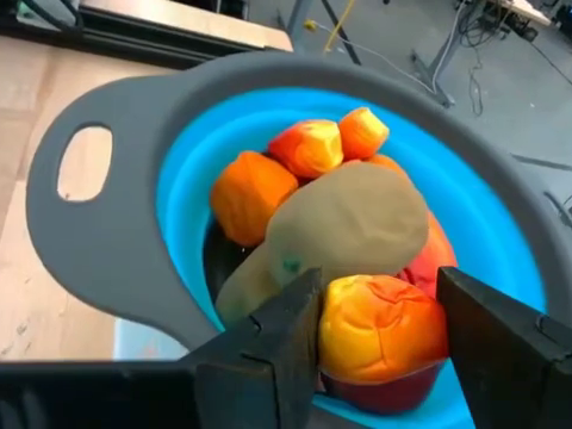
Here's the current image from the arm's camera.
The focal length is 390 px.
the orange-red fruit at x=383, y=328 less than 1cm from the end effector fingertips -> no
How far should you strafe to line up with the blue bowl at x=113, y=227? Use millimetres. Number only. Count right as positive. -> -73
